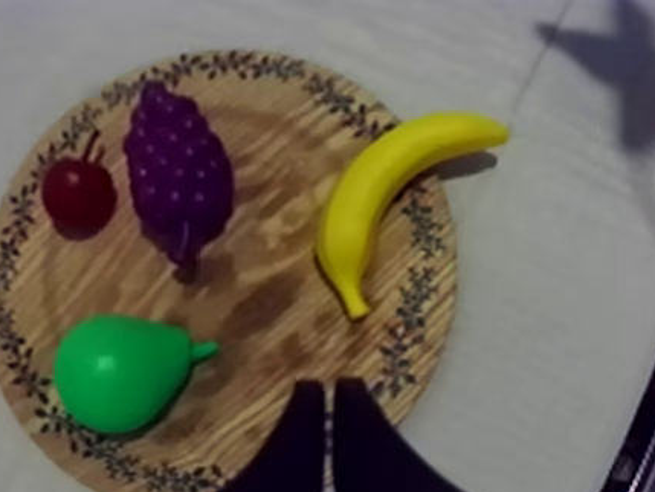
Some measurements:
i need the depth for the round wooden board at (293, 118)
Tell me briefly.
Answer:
42.3cm or so.
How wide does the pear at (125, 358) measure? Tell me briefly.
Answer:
Just about 7.2cm.
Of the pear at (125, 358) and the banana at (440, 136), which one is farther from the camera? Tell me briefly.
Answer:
The banana is further away.
